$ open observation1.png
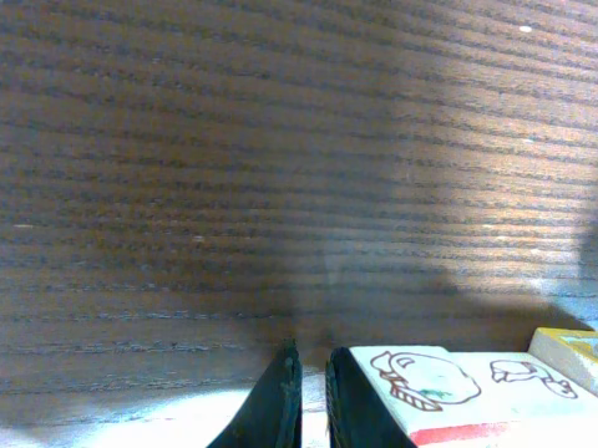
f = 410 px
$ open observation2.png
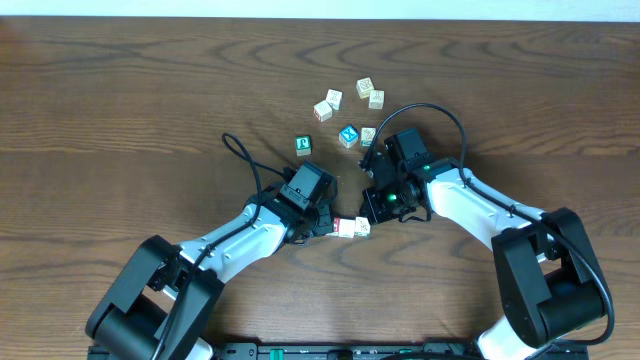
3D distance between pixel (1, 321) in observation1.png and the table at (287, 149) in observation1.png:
64 millimeters
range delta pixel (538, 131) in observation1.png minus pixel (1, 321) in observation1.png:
25 millimeters
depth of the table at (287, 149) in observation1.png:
85 millimeters
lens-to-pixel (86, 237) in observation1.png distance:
78 millimeters
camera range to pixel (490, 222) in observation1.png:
105 millimeters
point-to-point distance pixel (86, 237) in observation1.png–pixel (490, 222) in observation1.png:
95 millimeters
